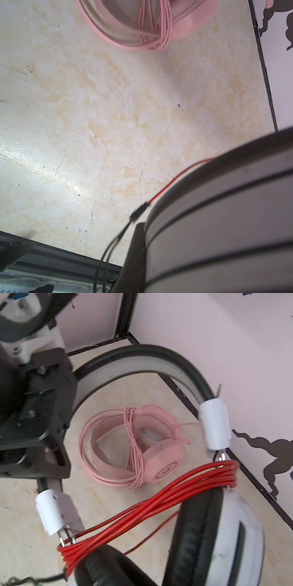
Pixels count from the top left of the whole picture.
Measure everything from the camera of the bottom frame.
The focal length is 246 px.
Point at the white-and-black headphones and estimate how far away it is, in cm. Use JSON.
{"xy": [218, 559], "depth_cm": 13.7}
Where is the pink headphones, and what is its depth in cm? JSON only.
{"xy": [156, 457], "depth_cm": 47.9}
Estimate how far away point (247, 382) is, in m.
0.572
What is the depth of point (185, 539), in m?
0.145
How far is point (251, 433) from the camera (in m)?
0.618
